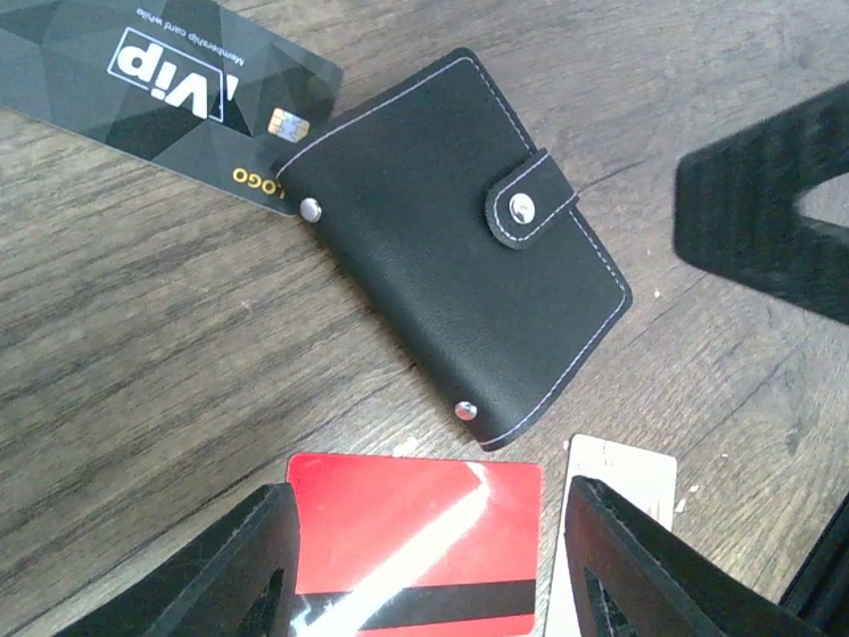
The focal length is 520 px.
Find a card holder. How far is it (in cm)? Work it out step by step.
Location: (429, 189)
Endpoints: (365, 104), (572, 376)
Size in the image = √((572 − 365)² + (376 − 104)²) = 342 px
True size ≈ 10.5 cm
Depth = focal length × true size ÷ size in the image = 520 × 10.5 ÷ 342 = 16.0 cm
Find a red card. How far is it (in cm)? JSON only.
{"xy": [419, 547], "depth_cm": 15.6}
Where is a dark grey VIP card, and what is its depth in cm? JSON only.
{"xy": [181, 85], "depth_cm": 14.4}
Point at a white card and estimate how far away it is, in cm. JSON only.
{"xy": [641, 474], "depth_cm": 19.8}
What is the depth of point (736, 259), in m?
0.072
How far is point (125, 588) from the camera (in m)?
0.123
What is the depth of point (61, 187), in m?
0.128
